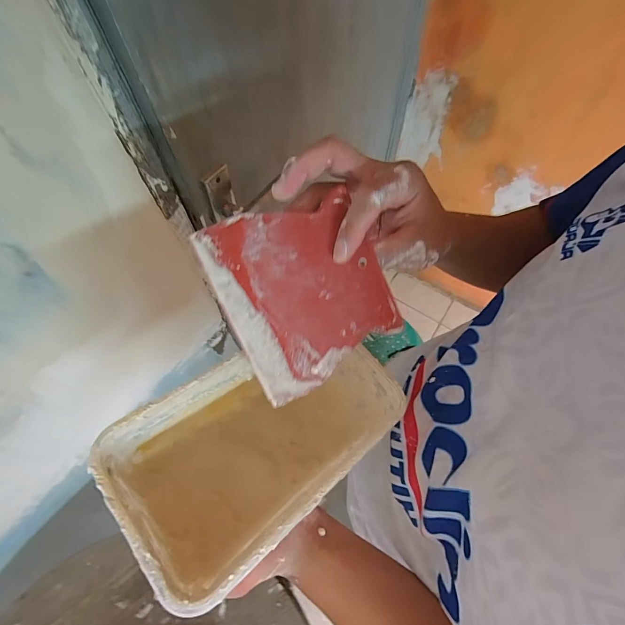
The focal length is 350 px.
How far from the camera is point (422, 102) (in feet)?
3.499

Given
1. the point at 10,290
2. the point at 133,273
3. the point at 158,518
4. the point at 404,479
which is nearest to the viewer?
the point at 158,518

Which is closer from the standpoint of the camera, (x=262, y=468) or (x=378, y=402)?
(x=378, y=402)

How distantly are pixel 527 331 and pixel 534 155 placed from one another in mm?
1050

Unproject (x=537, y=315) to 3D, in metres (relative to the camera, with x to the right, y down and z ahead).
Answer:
(0.147, 0.002, 0.226)

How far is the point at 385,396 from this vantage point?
0.944 ft

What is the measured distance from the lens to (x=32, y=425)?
51.8cm

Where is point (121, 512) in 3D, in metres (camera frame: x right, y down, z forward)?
(-0.100, 0.105, 0.180)

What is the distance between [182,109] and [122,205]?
143 mm

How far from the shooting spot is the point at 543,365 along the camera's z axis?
0.692 ft

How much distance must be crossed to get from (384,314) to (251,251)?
0.322 ft

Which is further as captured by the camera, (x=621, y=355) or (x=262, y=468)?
(x=262, y=468)

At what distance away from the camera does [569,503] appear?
0.544ft

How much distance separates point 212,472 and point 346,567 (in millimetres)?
143

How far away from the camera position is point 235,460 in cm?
32.3

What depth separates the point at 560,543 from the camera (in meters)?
0.163

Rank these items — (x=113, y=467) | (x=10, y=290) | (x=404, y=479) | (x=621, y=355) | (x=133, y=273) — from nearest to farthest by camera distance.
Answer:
(x=621, y=355) → (x=113, y=467) → (x=404, y=479) → (x=10, y=290) → (x=133, y=273)

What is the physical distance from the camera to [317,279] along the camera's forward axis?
22.9 cm

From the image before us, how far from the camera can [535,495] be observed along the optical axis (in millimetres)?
184

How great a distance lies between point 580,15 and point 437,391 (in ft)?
3.125

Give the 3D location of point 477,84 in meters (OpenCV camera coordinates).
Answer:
(0.459, -0.635, 0.963)

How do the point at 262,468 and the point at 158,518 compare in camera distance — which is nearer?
the point at 158,518

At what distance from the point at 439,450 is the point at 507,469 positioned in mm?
69
